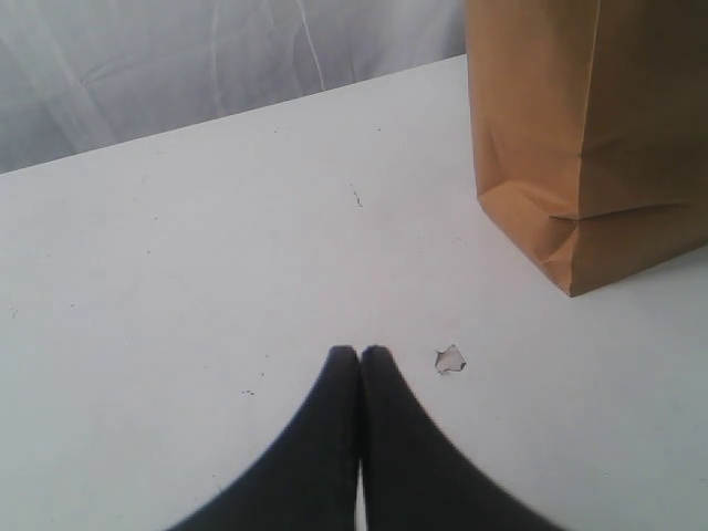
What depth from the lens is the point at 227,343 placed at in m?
0.43

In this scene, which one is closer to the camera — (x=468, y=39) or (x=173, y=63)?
(x=468, y=39)

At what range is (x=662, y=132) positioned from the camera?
0.32m

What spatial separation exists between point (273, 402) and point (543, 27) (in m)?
0.29

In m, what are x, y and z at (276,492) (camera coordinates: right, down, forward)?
(-0.009, 0.030, 0.066)

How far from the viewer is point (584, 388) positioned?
0.35 metres

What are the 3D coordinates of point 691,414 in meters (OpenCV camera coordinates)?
(0.200, 0.102, 0.324)

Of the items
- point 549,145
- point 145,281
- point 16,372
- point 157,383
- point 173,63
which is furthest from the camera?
point 173,63

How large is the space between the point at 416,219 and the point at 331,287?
108 millimetres

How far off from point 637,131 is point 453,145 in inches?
11.25

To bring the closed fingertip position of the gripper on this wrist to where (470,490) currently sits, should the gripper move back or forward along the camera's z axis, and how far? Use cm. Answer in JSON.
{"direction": "back", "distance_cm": 5.2}

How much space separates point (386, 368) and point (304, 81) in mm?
763

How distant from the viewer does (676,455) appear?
30.8 centimetres

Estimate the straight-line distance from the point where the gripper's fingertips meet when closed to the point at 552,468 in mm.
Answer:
246

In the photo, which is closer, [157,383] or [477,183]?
[157,383]

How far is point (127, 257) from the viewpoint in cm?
54.2

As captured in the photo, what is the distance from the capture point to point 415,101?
68.2 centimetres

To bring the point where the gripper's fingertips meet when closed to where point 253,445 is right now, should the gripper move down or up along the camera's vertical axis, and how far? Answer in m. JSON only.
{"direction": "down", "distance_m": 0.102}

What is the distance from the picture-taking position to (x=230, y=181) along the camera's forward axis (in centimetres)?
61.7

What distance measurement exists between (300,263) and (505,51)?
24.8 centimetres

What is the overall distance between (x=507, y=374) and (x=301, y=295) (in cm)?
17.8

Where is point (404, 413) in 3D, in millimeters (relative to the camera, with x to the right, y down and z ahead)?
(8, 28, 87)

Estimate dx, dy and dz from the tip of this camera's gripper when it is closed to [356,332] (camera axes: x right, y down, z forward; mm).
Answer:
(2, 39, 297)

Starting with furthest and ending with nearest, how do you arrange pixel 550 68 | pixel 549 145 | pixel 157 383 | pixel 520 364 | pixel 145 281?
1. pixel 145 281
2. pixel 157 383
3. pixel 520 364
4. pixel 549 145
5. pixel 550 68

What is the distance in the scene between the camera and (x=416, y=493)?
66mm

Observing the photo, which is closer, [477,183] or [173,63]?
[477,183]

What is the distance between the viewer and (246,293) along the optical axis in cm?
47.2
